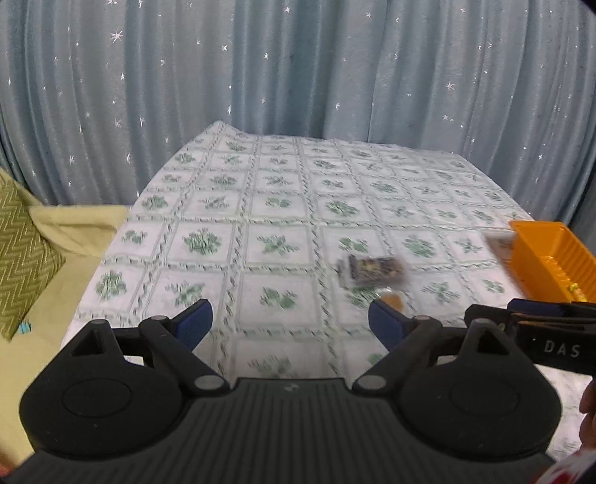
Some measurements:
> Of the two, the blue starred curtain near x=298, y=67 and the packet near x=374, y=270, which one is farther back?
blue starred curtain
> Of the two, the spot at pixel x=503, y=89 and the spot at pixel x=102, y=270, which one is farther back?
spot at pixel x=503, y=89
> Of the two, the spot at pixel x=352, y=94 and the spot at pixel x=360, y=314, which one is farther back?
spot at pixel x=352, y=94
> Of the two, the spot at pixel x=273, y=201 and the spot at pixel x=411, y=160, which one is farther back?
spot at pixel x=411, y=160
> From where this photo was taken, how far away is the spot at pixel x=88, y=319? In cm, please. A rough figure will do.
24
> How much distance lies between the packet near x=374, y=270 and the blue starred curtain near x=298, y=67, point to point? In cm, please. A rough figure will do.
62
